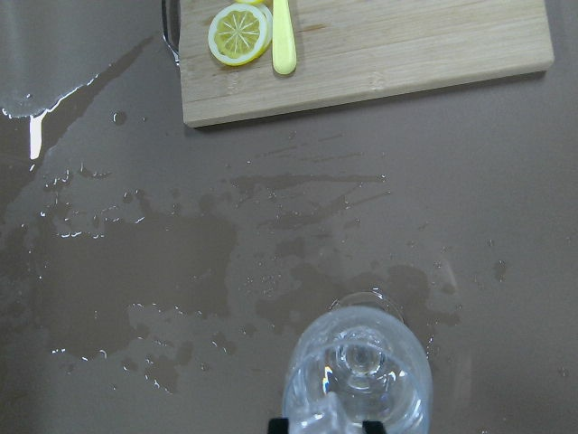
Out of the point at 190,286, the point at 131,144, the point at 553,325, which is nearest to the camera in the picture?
the point at 553,325

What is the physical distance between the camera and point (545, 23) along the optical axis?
344 mm

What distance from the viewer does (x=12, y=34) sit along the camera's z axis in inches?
18.75

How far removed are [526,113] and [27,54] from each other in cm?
52.0

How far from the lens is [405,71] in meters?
0.36

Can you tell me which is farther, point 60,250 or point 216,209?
point 60,250

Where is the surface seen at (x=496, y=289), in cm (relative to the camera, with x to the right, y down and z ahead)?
(17.3, 6.2, 35.1)

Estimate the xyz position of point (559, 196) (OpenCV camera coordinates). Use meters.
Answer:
(0.224, -0.016, 0.346)

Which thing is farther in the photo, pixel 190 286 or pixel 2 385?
pixel 2 385

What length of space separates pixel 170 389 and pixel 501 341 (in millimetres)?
303

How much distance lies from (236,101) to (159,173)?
10.8 cm

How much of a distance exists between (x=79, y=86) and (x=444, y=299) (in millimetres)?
429

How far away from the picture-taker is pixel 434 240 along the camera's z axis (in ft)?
1.19

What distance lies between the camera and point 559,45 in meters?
0.36

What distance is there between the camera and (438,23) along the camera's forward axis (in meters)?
0.36

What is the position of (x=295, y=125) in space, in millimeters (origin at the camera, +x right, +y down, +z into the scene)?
(5, -86, 398)

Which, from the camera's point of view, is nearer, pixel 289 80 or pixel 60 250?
pixel 289 80

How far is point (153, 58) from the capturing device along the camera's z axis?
436mm

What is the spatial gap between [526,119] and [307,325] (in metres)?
0.26

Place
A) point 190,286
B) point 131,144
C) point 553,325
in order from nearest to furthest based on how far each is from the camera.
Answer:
point 553,325 → point 190,286 → point 131,144

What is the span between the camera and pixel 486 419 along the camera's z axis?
0.34 m

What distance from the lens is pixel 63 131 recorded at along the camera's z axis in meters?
0.45

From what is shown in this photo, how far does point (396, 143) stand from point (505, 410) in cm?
24.1
